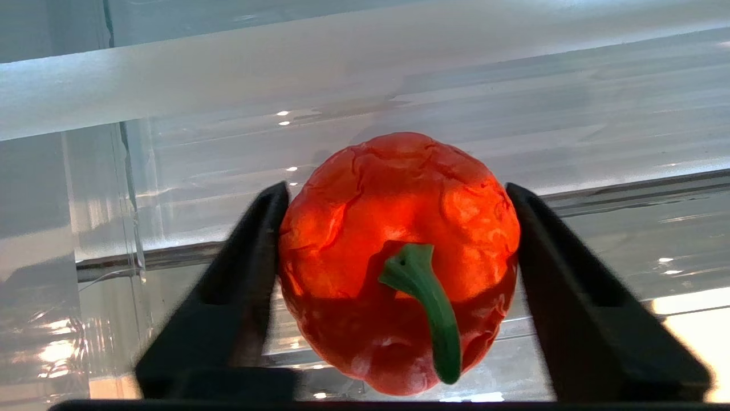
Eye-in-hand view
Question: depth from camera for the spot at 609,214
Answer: It's about 21.8 centimeters away.

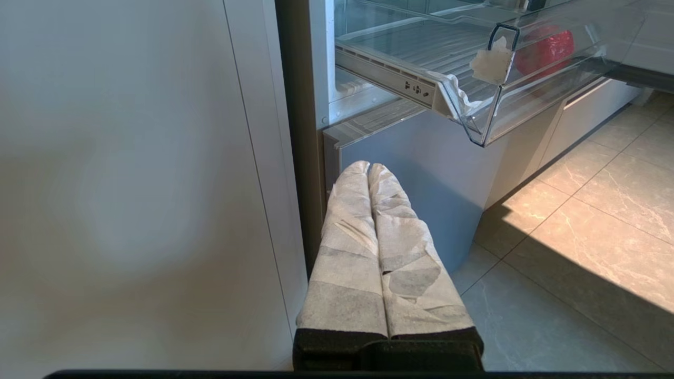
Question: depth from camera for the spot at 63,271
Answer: It's about 44.1 centimeters away.

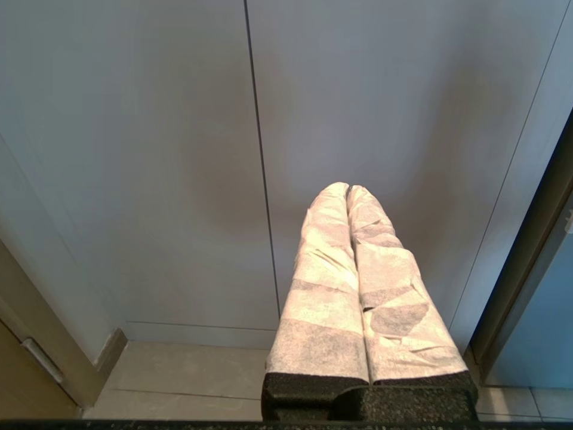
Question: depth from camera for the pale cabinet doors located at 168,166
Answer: It's about 78.2 centimeters away.

